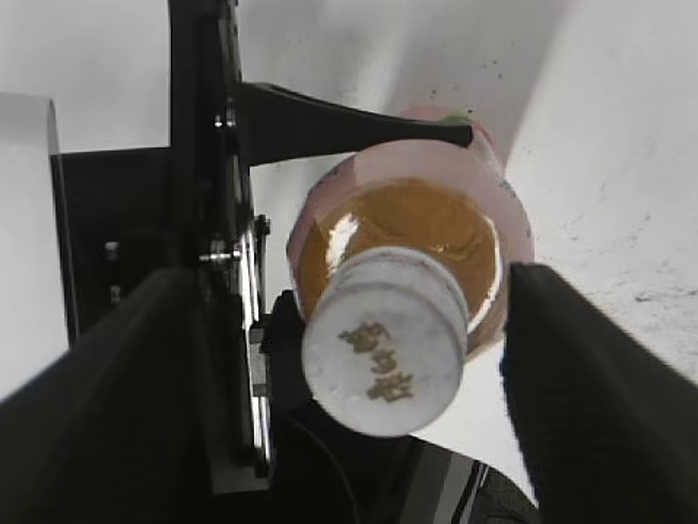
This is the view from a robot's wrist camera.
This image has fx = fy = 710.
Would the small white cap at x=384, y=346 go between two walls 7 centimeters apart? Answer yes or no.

yes

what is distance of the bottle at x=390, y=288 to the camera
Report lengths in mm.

131

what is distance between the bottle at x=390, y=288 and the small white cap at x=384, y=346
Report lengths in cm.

1

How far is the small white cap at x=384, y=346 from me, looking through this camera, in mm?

131

